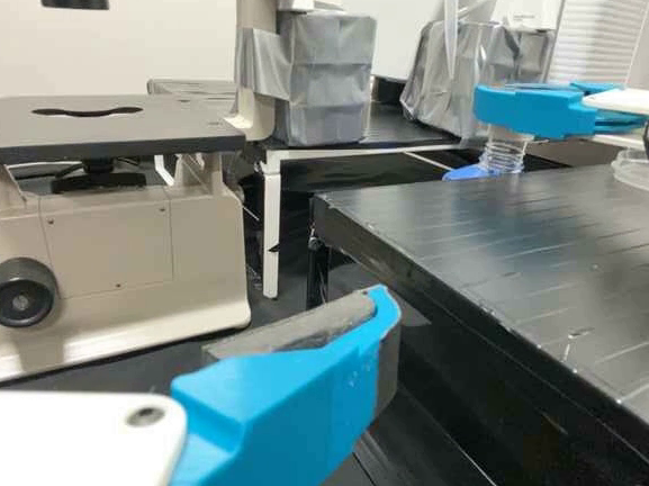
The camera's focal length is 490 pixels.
Distance of point (192, 146) from the lens, in inches?
13.7
Distance of point (457, 471) from the lens, in inches?
10.4
Distance of the tabletop located at (549, 260) from the lens, in inches?
10.1
Distance of point (508, 47) from the lens, in inches?
19.2
